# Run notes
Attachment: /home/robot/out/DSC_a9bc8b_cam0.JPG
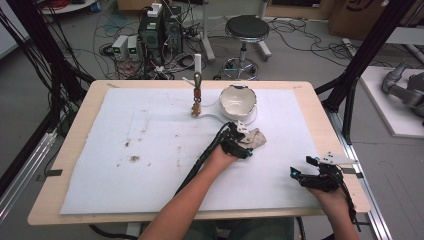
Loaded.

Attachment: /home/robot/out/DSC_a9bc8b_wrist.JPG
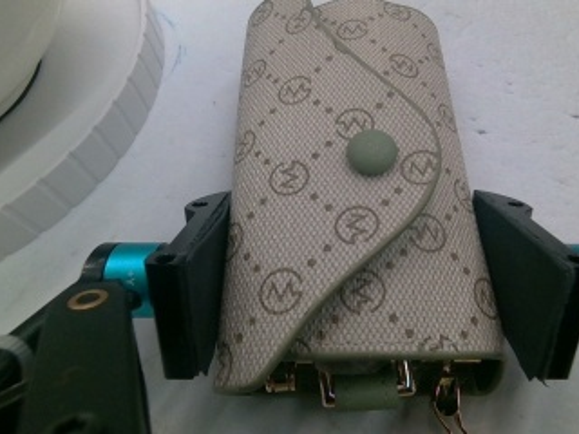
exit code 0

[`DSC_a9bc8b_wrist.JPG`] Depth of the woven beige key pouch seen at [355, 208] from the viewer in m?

0.072 m

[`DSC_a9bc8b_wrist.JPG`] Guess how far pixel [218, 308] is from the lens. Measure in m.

0.078 m

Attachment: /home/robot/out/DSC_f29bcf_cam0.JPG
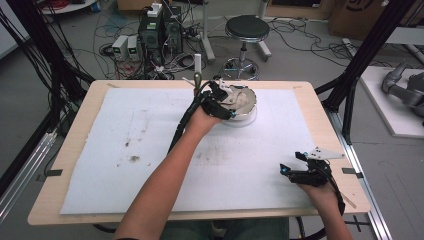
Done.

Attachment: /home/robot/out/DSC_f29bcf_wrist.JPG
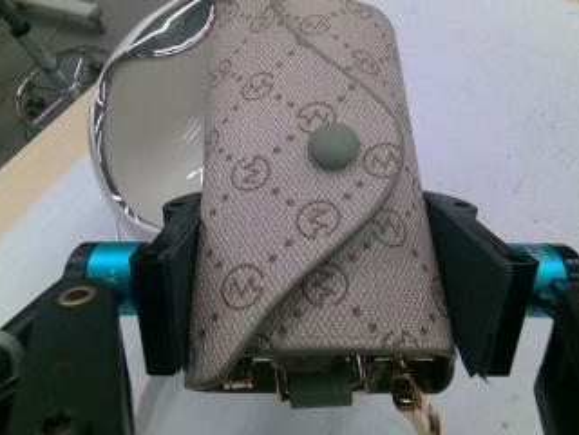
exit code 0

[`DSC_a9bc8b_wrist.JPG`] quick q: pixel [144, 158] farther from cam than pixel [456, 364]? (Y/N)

Y

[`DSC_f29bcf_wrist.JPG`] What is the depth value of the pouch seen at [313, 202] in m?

0.069 m

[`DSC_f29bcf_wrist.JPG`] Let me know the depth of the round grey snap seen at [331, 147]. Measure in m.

0.070 m

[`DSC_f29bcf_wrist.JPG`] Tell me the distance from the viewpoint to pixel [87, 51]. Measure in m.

1.324 m

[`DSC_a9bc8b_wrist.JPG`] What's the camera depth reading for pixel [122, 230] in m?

0.113 m

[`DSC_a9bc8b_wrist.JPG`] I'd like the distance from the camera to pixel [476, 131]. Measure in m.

0.122 m

